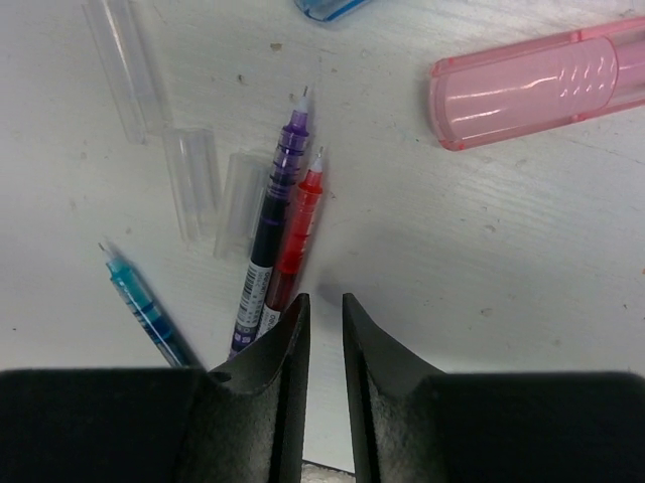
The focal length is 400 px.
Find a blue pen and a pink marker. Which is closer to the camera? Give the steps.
Blue pen: pixel (126, 282), depth ≈ 16.3 cm
Pink marker: pixel (505, 93), depth ≈ 11.0 cm
Depths: 11.0 < 16.3
Closer: pink marker
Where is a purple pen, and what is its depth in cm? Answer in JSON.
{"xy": [294, 135], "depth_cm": 12.8}
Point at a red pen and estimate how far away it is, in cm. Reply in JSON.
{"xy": [309, 190], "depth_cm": 13.7}
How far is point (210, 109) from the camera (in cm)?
13.5
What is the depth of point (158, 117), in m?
0.138
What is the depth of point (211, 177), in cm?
14.5
